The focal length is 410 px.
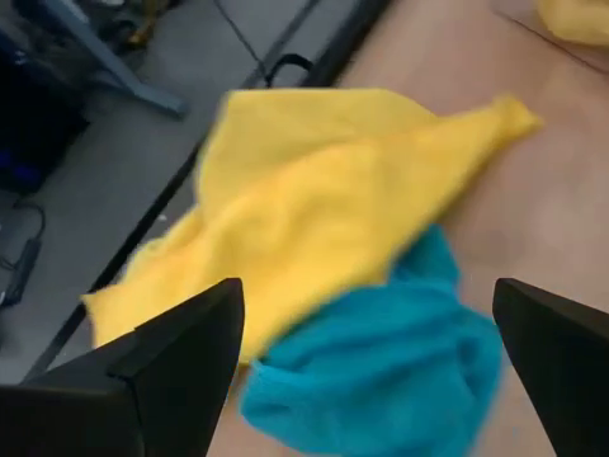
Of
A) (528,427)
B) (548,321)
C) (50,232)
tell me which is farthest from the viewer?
(50,232)

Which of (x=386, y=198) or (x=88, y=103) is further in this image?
(x=88, y=103)

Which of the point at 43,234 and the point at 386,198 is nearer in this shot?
the point at 386,198

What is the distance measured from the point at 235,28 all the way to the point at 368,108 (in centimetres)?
213.8

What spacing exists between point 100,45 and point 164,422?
2.250 m

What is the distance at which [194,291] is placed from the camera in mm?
243

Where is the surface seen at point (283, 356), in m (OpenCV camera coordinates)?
(-0.010, 0.061, 0.196)

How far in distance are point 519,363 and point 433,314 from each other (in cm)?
10.4

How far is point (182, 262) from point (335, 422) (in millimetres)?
128

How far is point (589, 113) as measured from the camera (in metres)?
0.254

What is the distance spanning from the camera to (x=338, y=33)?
14.34 inches

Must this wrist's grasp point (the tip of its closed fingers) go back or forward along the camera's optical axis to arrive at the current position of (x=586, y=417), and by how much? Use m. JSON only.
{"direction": "back", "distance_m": 0.038}

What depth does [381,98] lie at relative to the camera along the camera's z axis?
25.3cm

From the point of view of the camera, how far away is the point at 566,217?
0.229 metres

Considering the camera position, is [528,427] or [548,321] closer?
[548,321]

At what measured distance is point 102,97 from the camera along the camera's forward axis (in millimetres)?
2320

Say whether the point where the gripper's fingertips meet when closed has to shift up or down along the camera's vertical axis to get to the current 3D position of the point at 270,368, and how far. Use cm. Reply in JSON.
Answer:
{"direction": "down", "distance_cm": 4.6}

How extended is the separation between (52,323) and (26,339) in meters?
0.130

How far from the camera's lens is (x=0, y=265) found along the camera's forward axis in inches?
76.80

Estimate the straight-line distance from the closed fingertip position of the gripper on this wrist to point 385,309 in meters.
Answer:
0.094

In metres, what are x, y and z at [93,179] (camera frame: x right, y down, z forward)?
(-0.986, -0.228, 1.992)

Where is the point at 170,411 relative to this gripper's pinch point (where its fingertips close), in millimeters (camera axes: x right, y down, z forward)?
(-40, 11, -38)

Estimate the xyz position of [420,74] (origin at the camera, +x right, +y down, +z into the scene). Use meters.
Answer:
(0.094, -0.125, 0.327)

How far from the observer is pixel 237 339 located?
0.332 ft

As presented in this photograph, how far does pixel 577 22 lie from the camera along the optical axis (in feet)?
0.846

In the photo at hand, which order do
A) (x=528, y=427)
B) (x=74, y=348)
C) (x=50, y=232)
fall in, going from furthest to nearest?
1. (x=50, y=232)
2. (x=74, y=348)
3. (x=528, y=427)

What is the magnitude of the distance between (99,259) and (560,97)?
1.772 meters
